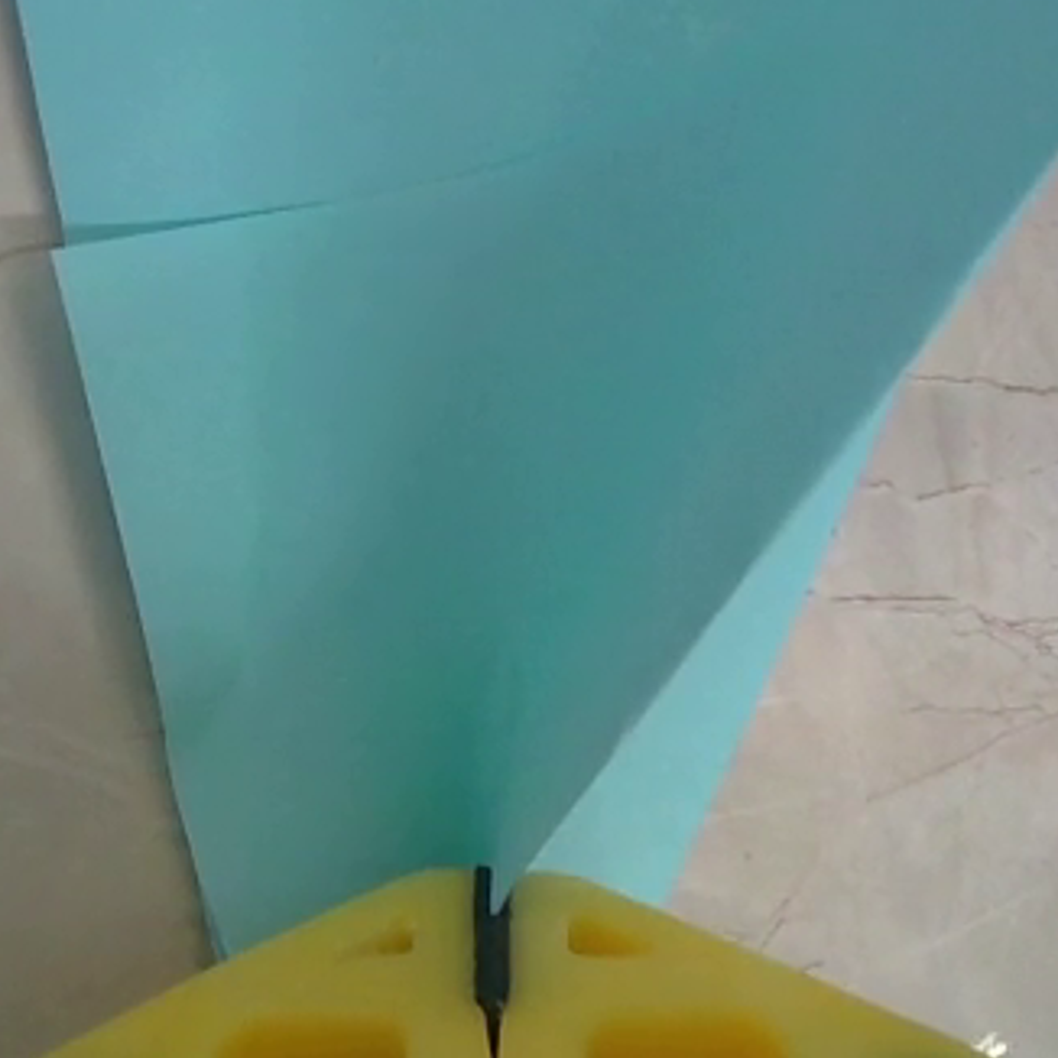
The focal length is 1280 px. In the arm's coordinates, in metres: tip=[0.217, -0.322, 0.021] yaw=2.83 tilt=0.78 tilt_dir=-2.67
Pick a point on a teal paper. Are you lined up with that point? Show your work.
Teal paper: at (572, 69)
Going straight down, the gripper lands at: (457, 931)
Offset right in the image: about 0.011 m
Offset up in the image: about 0.069 m
Image right, in the arm's axes = (cos(yaw), sin(yaw)) = (cos(2.83), sin(2.83)) = (-0.952, 0.307)
Image up, in the arm's axes = (-sin(yaw), cos(yaw)) = (-0.307, -0.952)
Move = offset right * image right + offset up * image up = 0.011 * (-0.952, 0.307) + 0.069 * (-0.307, -0.952) = (-0.032, -0.062) m
New position = tip + move = (0.217, -0.322) + (-0.032, -0.062) = (0.185, -0.384) m
Distance to move = sqrt((-0.032)^2 + (-0.062)^2) = 0.070 m
Lined up (within 0.02 m)? 0.070 >= 0.02, so no
